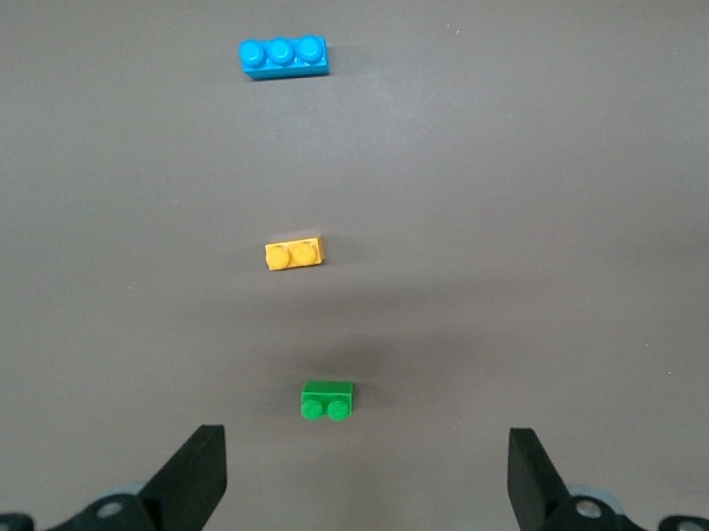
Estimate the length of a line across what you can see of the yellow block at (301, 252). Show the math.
Physical span ≈ 6.6 cm
Endpoints: (265, 258), (321, 250)
Span in the image = sqrt((321 - 265)^2 + (258 - 250)^2) = 57 px
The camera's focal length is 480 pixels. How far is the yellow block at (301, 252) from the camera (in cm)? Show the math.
Depth = focal length * physical span / span in the image = 480 * 6.6 / 57 = 55.6 cm
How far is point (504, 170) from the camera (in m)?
0.605
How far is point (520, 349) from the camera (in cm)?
64.3
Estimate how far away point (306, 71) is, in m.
0.553
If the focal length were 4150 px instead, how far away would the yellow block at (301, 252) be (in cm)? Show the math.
Depth = focal length * physical span / span in the image = 4150 * 6.6 / 57 = 480.5 cm
